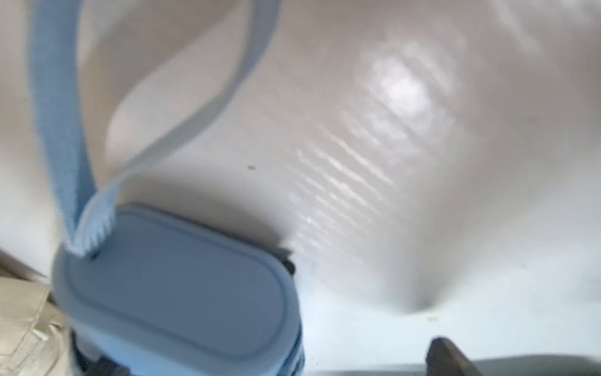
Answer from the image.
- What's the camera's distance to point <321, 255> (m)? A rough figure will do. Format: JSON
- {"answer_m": 0.09}
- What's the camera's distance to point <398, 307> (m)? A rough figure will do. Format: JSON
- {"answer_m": 0.11}
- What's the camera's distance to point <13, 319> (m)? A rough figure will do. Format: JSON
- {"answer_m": 0.14}
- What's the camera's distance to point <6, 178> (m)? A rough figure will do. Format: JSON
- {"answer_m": 0.09}
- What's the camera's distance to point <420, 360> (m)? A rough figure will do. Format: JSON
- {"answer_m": 0.14}
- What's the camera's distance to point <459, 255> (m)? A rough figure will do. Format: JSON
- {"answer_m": 0.08}
